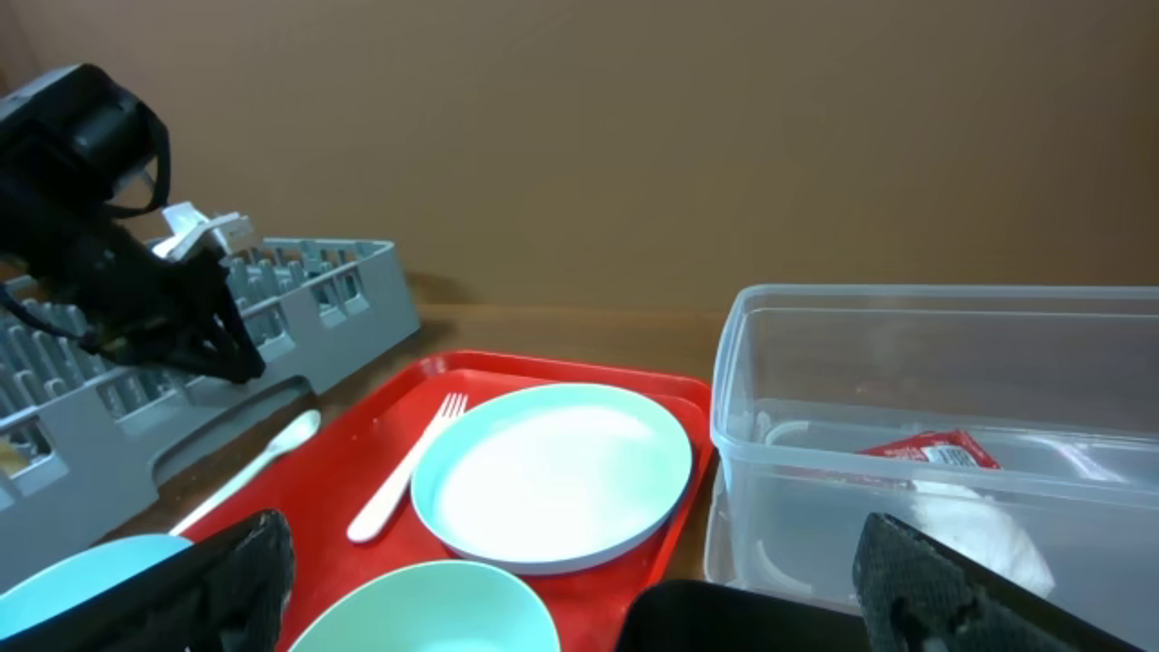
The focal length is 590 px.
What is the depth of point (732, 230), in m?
0.574
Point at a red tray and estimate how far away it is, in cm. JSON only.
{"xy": [319, 486], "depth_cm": 42.1}
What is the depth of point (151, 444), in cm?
39.1
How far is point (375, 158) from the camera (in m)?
0.679
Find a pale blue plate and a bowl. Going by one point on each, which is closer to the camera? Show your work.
Pale blue plate: pixel (549, 480), depth ≈ 39.3 cm
Bowl: pixel (457, 605), depth ≈ 27.6 cm
Comparison: 27.6 < 39.3
Closer: bowl
